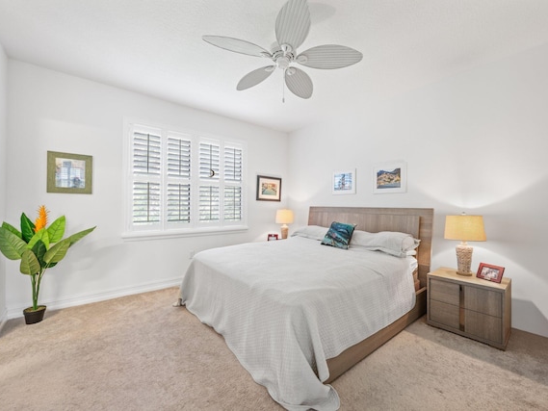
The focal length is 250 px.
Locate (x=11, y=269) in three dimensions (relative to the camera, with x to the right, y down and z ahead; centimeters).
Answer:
(-276, 68, 280)

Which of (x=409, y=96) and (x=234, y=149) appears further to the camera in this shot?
(x=234, y=149)

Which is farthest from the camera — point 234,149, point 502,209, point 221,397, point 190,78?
point 234,149

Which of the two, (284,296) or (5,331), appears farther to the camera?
(5,331)

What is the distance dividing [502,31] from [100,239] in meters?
4.68

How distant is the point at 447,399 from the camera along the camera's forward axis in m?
1.54

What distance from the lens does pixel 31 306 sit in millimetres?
2889

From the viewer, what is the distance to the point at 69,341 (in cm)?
231

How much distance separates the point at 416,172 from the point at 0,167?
14.8ft

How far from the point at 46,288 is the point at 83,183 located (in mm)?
1238

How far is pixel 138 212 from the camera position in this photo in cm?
354

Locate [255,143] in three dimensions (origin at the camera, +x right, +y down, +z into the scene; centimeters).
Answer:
(-32, -114, 467)

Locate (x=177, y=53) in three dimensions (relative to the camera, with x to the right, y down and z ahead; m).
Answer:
(-0.94, -1.50, 2.53)

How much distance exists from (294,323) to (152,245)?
2.77 meters

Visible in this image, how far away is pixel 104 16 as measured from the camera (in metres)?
2.08

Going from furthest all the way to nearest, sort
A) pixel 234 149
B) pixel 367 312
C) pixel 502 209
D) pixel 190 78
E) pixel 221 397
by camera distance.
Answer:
pixel 234 149, pixel 190 78, pixel 502 209, pixel 367 312, pixel 221 397

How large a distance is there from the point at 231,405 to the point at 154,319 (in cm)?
155

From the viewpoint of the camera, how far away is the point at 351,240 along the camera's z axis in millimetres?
3224

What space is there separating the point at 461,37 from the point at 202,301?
11.4 feet

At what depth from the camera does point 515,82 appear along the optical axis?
7.82ft

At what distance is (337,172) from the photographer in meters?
4.14

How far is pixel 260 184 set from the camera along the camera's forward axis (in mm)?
4733
